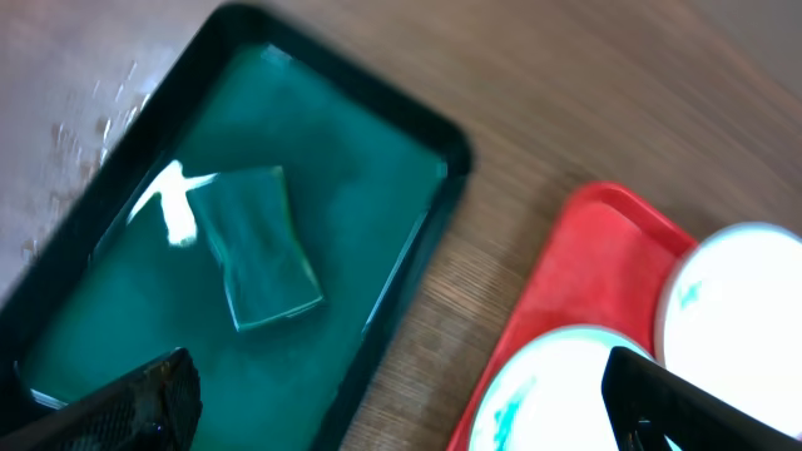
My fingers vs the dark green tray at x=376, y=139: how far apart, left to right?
Left: 0.7 inches

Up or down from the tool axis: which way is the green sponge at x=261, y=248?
Down

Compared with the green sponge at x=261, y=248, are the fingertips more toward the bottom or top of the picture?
Bottom

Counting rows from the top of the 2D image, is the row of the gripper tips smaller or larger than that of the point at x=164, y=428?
Smaller

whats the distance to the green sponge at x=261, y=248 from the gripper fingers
6.6 inches

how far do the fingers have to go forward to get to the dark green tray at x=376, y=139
8.8 inches

